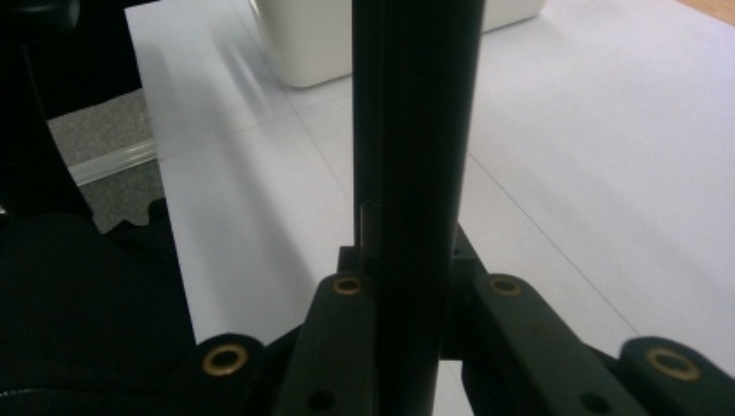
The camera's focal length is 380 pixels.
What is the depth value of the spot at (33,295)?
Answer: Its depth is about 211 mm.
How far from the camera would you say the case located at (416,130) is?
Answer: I'd say 55 mm.
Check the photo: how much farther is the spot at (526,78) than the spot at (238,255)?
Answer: Approximately 88 mm.
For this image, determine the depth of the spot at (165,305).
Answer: Looks like 248 mm.
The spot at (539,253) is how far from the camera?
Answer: It's roughly 216 mm from the lens.
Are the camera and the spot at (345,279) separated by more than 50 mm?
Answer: Yep.
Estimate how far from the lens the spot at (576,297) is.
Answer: It's about 199 mm away.
